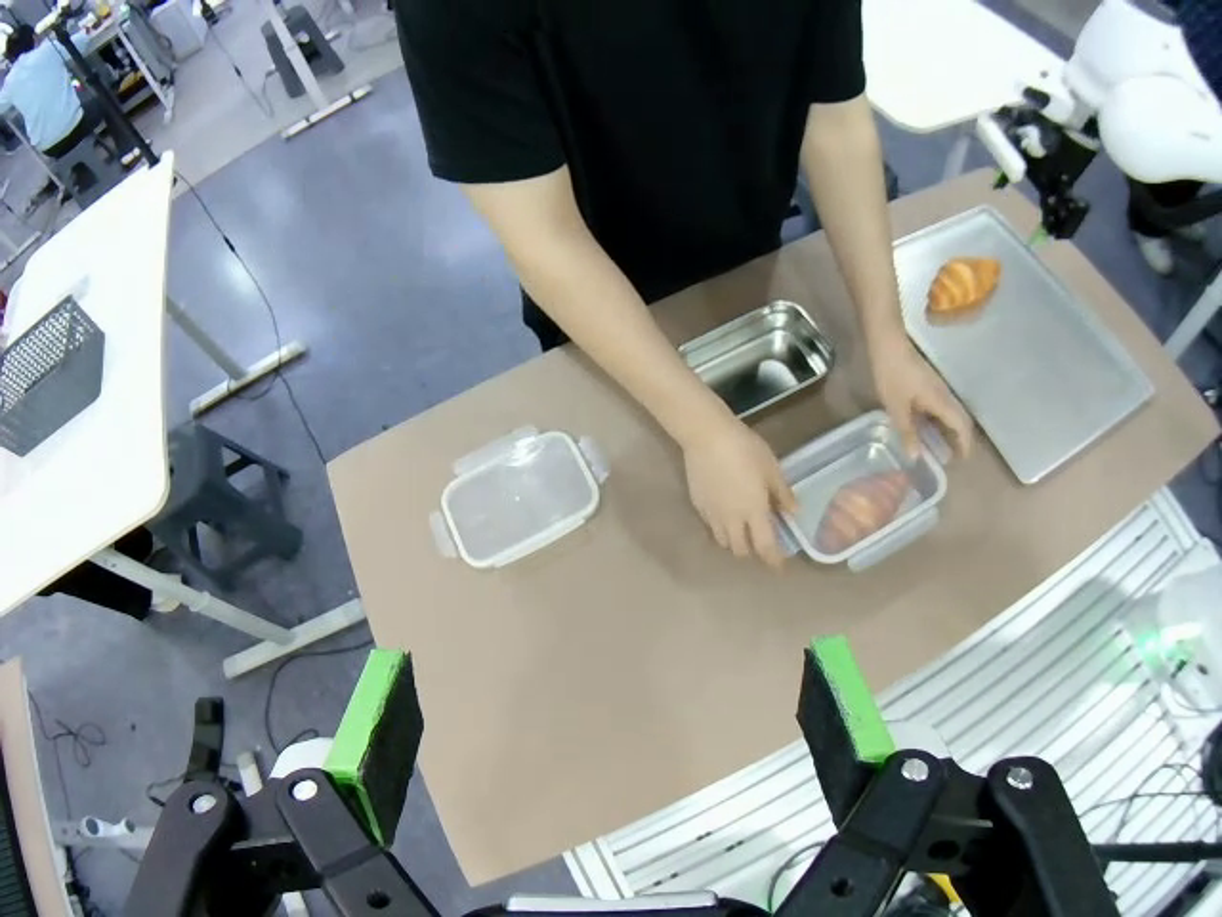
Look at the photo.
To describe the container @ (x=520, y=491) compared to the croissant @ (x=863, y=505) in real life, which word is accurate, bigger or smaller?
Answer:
bigger
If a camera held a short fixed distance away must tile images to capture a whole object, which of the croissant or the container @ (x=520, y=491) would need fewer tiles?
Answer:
the croissant
